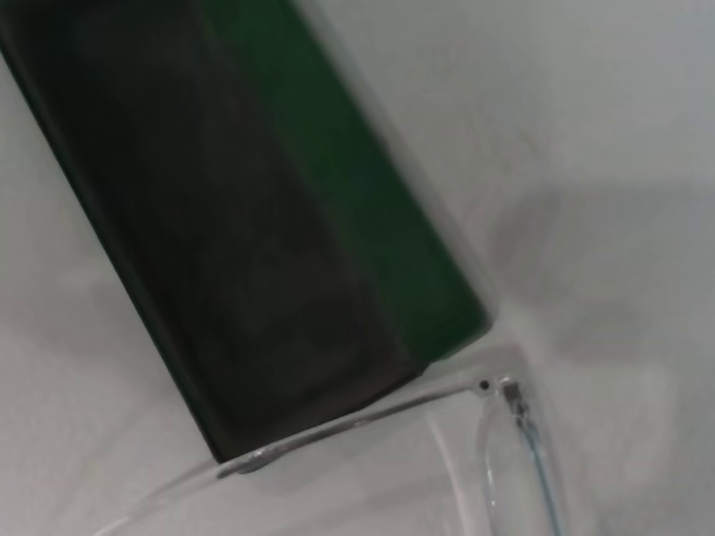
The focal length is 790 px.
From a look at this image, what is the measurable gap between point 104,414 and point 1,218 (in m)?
0.064

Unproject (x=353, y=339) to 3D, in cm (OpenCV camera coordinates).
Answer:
(-0.1, 2.0, 21.7)

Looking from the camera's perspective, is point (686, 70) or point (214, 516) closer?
point (214, 516)

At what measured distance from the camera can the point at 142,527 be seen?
207mm

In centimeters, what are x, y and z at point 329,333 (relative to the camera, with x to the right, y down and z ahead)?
(-0.8, 1.8, 21.7)

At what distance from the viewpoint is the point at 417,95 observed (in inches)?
9.63

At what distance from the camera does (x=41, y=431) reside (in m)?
0.211

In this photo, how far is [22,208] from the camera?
8.93 inches

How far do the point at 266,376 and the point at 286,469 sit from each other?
25 mm

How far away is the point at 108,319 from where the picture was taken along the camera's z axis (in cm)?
22.0

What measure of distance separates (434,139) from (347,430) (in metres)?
0.090

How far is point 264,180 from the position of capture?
0.224 metres

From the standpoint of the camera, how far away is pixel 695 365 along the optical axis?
228 mm

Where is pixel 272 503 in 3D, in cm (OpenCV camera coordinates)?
(-2.3, 6.2, 21.0)

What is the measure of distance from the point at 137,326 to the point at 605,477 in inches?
5.31

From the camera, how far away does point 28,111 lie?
9.21 inches

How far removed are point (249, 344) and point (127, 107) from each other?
0.077 metres

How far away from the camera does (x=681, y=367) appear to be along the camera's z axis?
0.228m

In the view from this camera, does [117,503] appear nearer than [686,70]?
Yes

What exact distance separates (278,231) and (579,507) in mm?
111
